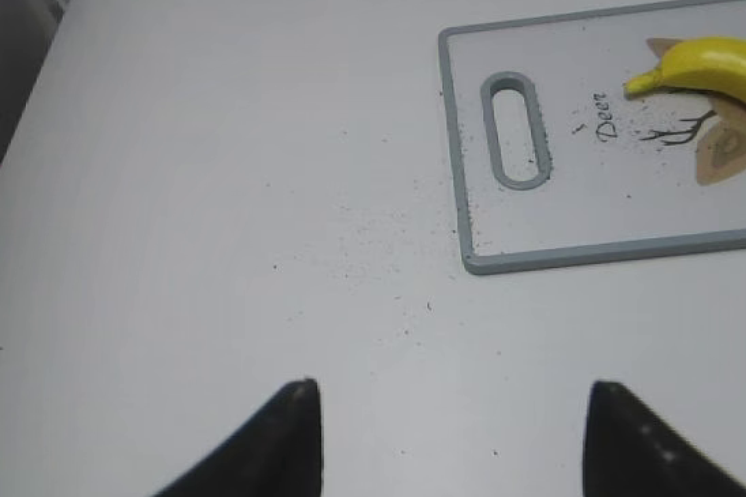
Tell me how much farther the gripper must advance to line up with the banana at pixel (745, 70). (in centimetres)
Roughly 35.7 cm.
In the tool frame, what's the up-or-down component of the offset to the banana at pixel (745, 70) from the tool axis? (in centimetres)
3.0 cm up.
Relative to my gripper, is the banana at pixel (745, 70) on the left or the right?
Right.
